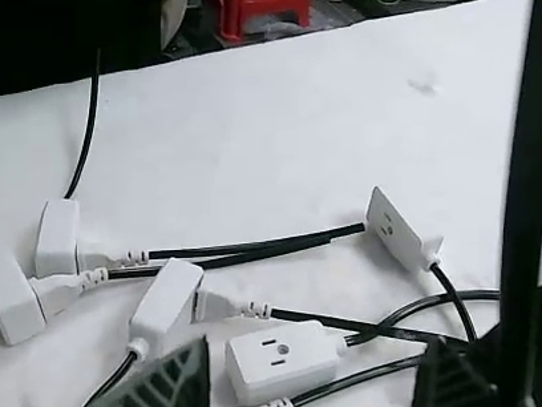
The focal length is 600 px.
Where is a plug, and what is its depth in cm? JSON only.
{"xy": [278, 362], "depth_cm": 27.6}
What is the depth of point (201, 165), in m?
0.411
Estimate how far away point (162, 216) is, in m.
0.376
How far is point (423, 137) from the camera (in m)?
0.435
